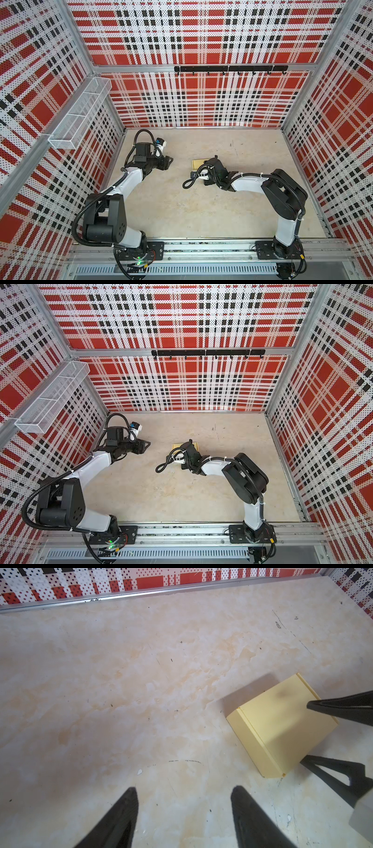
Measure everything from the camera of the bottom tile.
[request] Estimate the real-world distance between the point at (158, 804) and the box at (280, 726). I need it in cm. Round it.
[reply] 20
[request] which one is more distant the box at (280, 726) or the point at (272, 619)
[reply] point at (272, 619)
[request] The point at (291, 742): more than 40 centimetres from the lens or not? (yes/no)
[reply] no
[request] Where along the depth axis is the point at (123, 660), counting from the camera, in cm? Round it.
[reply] 28
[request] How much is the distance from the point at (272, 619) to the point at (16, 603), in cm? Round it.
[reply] 56
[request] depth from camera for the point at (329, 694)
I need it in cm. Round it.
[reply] 34
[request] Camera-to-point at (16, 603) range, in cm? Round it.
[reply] 30
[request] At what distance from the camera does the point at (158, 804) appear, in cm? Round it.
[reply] 21
